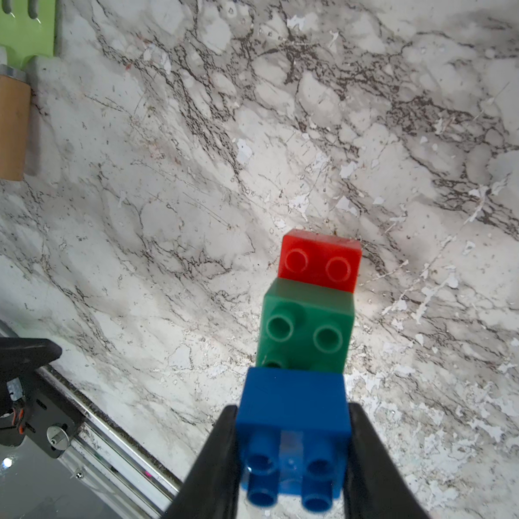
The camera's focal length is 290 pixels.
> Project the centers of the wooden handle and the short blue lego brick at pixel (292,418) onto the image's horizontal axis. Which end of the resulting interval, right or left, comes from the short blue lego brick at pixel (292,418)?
Right.
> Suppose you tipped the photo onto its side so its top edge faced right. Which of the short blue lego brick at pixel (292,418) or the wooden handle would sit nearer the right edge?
The wooden handle.
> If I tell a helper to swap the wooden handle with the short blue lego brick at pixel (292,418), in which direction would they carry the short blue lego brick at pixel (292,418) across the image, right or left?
Left.
